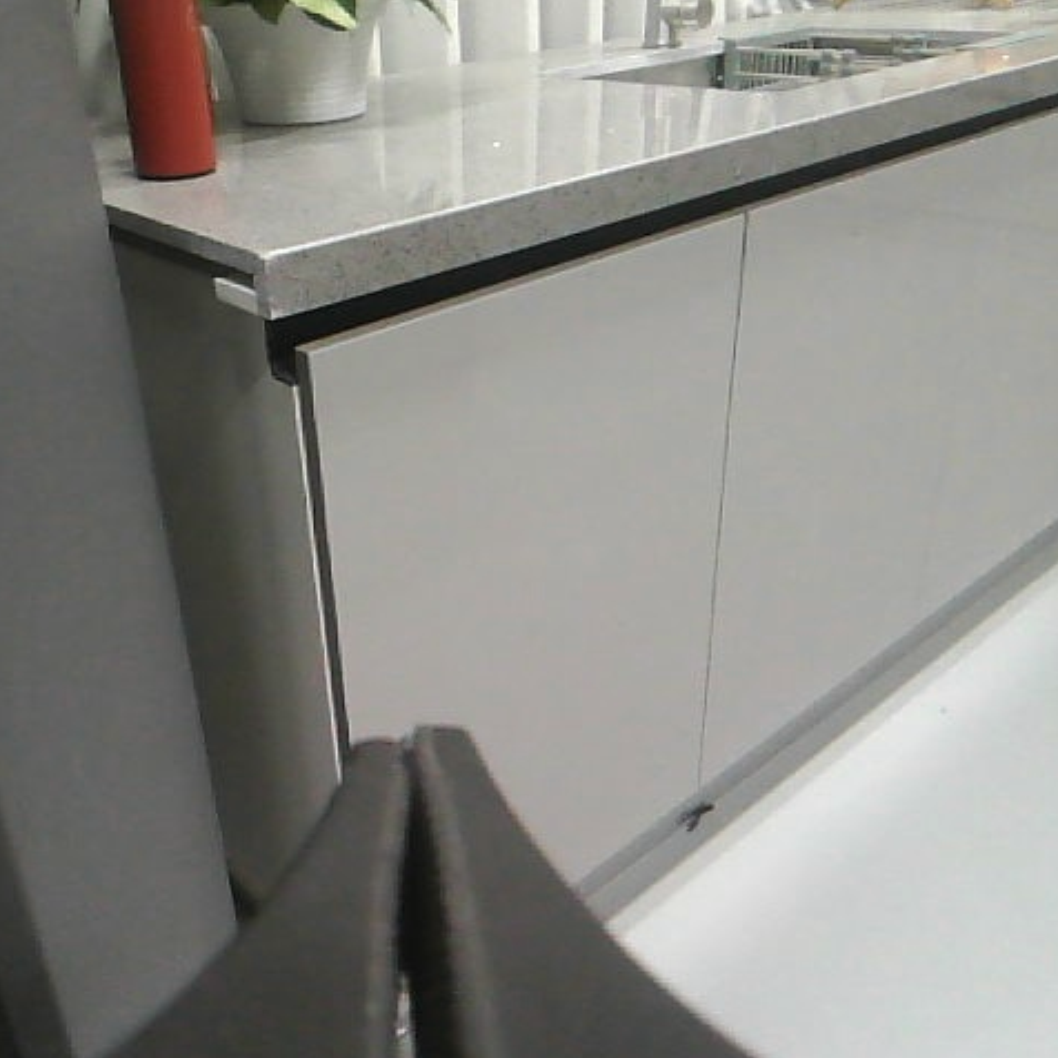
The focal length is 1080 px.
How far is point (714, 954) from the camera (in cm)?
116.1
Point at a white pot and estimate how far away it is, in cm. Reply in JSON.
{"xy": [298, 72], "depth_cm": 108.3}
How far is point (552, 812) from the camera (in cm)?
109.8
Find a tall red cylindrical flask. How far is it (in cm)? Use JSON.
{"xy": [178, 83], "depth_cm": 86.4}
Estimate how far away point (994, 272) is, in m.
1.324
